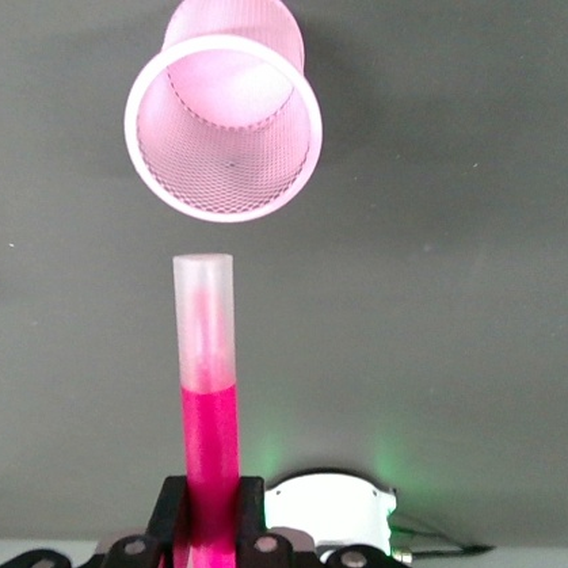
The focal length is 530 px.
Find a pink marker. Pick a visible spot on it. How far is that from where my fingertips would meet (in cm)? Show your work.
Where the fingertips would meet: pixel (215, 529), depth ≈ 16.4 cm
Pink marker: pixel (204, 277), depth ≈ 13.4 cm
Forward = object depth - fingertip depth = 13.4 - 16.4 = -3.0 cm
Right of the fingertips ≈ -0.1 cm
Down from the fingertips ≈ -7.6 cm
Total distance = √(forward² + right² + down²) = √((-3.0)² + (-0.1)² + (-7.6)²) = 8.2 cm
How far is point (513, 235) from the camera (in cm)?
39.0
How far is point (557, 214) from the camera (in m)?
0.376
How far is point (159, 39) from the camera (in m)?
0.299
